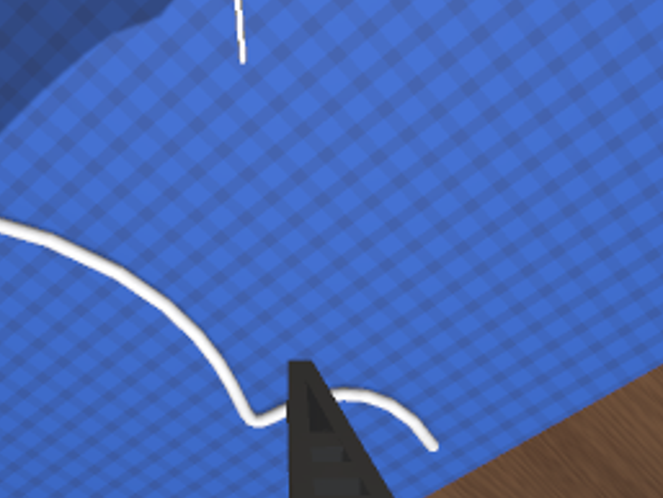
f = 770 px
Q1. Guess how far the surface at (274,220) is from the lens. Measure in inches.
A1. Close to 13.7 in.

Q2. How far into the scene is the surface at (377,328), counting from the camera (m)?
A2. 0.387 m.

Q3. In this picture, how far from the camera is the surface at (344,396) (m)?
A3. The camera is 0.401 m from the surface at (344,396).

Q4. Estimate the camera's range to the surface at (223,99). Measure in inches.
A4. 12.3 in or so.

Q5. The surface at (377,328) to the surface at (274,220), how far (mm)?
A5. 81 mm or so.

